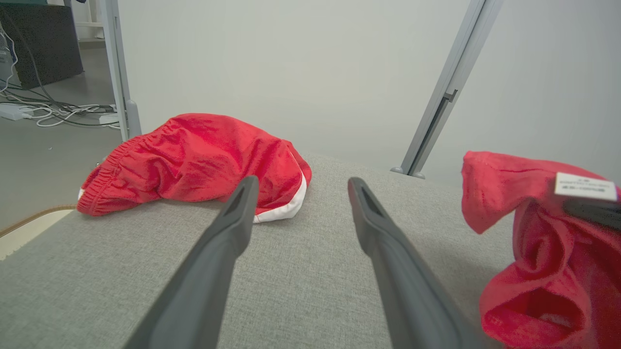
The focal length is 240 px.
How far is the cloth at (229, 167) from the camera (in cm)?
27.5
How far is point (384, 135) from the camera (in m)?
0.73
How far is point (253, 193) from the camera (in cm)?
9.7
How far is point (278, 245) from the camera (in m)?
0.25
